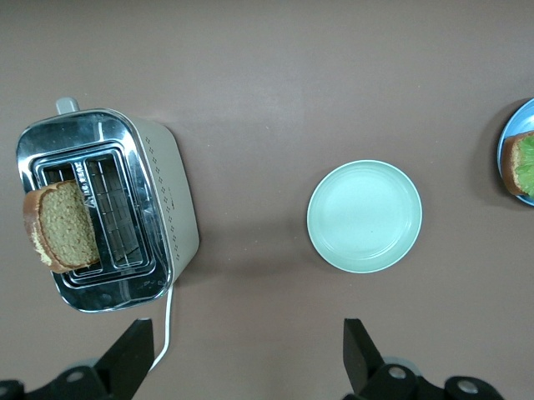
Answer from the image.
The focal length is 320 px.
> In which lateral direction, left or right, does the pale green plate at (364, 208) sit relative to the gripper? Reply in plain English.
To bring the tool in line with the pale green plate at (364, 208), nudge it right.
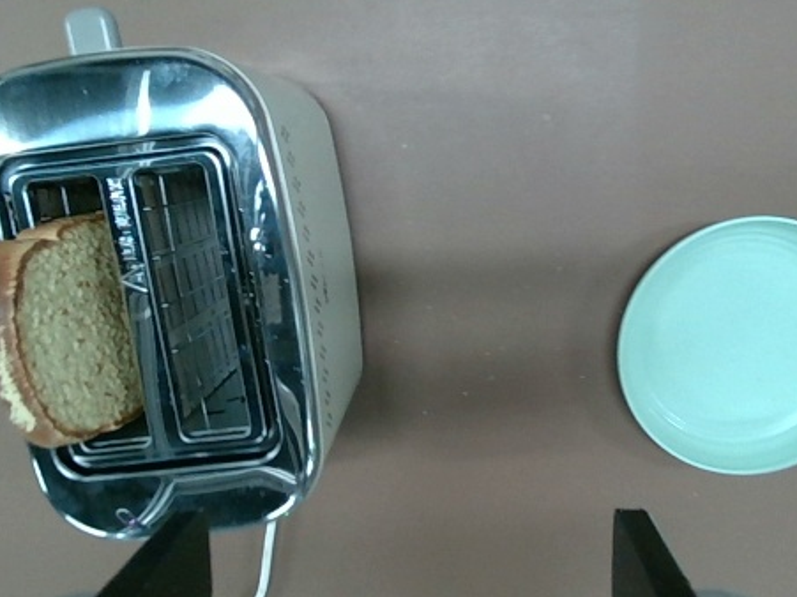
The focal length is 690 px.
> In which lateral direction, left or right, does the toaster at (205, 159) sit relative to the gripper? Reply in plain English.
To bring the tool in line with the toaster at (205, 159), nudge it left.
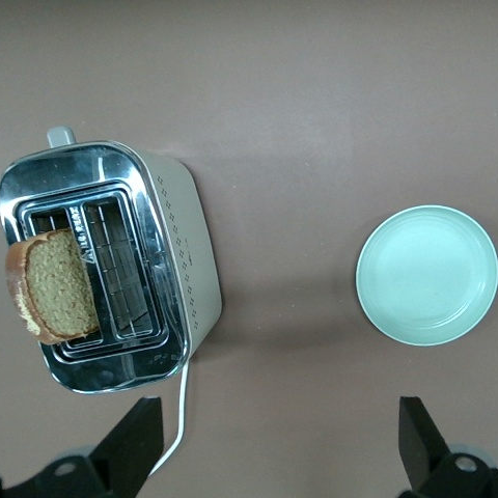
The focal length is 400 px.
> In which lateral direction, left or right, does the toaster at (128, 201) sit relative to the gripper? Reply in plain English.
To bring the tool in line with the toaster at (128, 201), nudge it left.
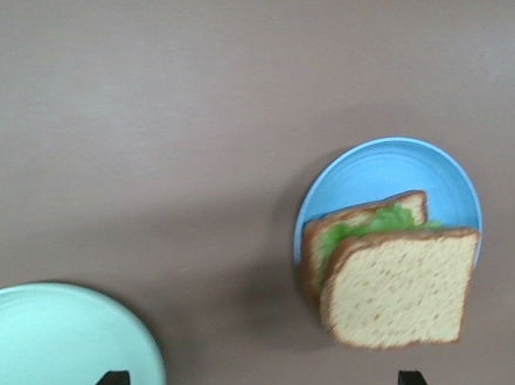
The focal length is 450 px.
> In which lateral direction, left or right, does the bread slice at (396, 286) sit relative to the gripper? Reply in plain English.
To bring the tool in line with the bread slice at (396, 286), nudge it right.
